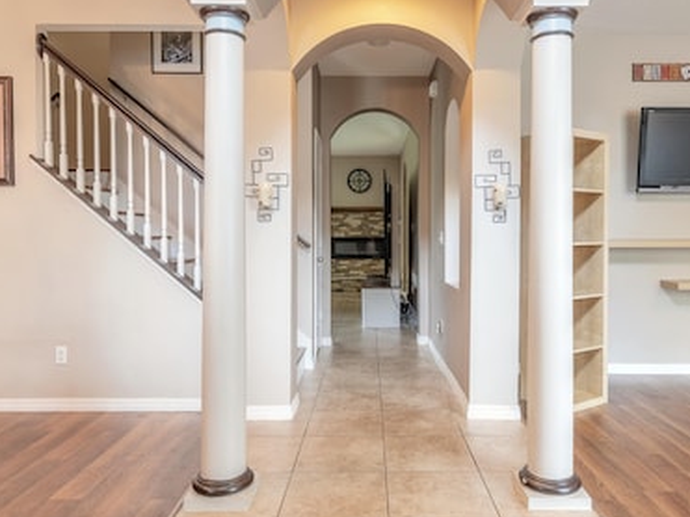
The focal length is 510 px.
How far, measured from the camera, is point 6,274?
11.6 ft

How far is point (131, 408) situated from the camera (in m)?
3.51

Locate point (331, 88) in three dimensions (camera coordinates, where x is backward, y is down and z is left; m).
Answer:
(-5.26, -1.77, 0.12)

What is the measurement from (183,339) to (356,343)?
7.65ft

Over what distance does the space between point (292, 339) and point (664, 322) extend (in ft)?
10.1

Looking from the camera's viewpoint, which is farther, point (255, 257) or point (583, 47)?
point (583, 47)

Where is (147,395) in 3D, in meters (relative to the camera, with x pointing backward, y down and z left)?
(-3.52, 0.89, 1.29)

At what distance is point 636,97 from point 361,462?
359 centimetres

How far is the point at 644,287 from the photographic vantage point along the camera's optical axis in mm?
4122

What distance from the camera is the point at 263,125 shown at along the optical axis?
10.4 ft

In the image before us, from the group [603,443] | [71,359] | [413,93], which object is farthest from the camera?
[413,93]

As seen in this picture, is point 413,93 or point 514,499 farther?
point 413,93

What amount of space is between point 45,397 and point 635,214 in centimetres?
459

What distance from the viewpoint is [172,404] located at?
3503mm

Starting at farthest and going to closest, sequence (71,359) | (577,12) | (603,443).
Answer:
(71,359) → (603,443) → (577,12)

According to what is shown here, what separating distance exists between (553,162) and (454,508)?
1.51 m

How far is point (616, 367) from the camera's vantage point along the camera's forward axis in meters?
4.16

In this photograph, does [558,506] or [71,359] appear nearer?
[558,506]

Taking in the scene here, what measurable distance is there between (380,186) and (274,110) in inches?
316

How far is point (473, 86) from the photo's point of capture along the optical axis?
10.3 feet

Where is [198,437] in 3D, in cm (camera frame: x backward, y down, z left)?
(-307, 103, 84)

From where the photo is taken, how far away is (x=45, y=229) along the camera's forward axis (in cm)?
352

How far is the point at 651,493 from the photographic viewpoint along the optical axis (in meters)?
2.28
